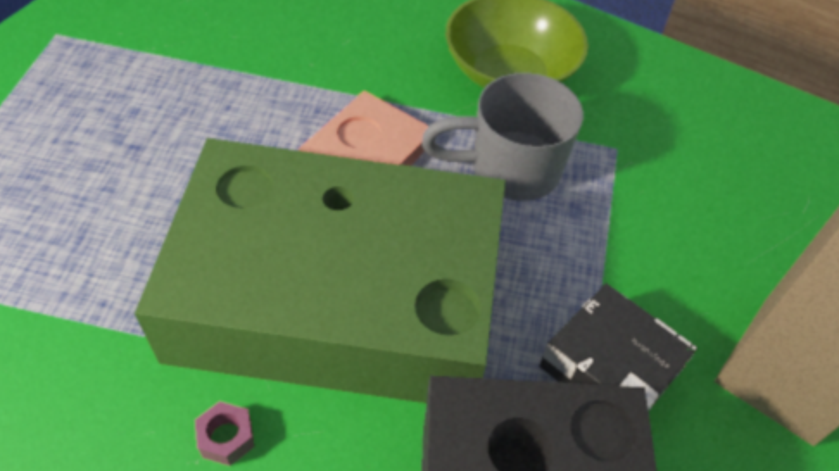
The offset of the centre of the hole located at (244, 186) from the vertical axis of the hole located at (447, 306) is 16 centimeters.
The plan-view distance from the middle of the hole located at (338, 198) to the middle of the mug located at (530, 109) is 17 centimeters.
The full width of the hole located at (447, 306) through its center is 4 centimeters.
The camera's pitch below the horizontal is 53 deg.
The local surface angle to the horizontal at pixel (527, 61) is 1 deg.
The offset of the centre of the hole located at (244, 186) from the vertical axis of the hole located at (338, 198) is 6 centimeters.
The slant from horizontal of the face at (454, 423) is 0 deg.
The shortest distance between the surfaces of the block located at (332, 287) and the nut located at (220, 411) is 3 centimeters.
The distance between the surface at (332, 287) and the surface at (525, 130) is 25 centimeters.
